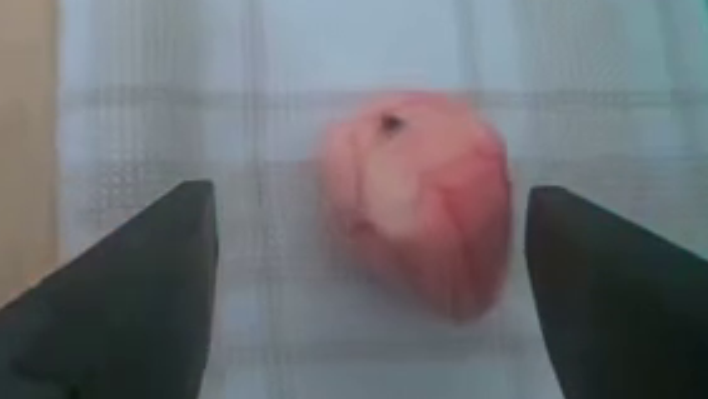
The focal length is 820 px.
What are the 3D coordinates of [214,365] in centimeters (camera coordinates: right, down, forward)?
(-2.0, 2.4, 12.0)

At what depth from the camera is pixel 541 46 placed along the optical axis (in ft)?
0.455

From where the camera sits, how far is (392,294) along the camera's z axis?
0.128m

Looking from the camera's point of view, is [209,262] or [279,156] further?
[279,156]

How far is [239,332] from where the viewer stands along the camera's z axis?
0.122 meters

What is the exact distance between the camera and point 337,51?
0.432 feet

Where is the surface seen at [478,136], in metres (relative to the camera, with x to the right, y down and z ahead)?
(0.017, -0.009, 0.114)

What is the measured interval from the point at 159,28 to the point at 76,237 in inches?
1.33

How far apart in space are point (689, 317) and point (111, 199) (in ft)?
0.253

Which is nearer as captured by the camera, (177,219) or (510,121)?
(177,219)

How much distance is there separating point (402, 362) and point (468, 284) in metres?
0.021

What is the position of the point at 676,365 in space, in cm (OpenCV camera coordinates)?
(2.9, 1.5, 7.9)

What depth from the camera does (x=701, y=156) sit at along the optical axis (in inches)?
5.53

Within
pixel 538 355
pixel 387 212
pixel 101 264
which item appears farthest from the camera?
pixel 538 355

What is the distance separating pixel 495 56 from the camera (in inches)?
5.38

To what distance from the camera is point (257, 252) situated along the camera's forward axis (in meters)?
0.124

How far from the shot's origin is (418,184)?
10.9 centimetres

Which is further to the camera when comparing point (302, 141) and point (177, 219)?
point (302, 141)

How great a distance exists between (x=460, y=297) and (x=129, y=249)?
0.049 metres

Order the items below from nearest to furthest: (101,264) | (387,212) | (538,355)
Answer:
(101,264)
(387,212)
(538,355)

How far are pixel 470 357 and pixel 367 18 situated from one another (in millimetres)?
56

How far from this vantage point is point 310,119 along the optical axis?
12.9 centimetres
